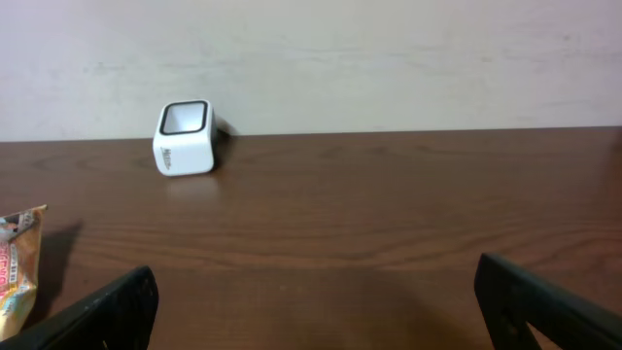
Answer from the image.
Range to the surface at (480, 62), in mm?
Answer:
approx. 508mm
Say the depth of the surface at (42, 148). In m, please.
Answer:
approx. 0.614m
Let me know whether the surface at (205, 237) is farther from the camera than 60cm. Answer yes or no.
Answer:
no
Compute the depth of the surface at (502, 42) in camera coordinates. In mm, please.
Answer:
approx. 490mm
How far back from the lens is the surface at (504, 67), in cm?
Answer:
approx. 50.9cm
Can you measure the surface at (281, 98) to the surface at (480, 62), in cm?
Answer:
approx. 33.6cm
